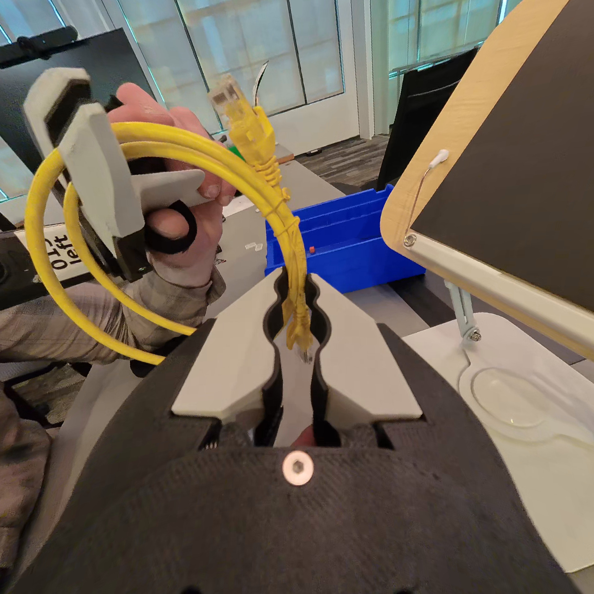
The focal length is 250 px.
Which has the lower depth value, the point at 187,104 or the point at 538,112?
The point at 538,112 is closer to the camera.

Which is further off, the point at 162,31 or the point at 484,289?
Probably the point at 162,31.

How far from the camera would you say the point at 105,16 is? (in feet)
10.3 feet, roughly.

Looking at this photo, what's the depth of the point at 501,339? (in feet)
Roughly 1.0 feet.

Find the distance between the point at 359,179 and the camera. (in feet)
The point at 359,179 sits about 10.0 feet away.

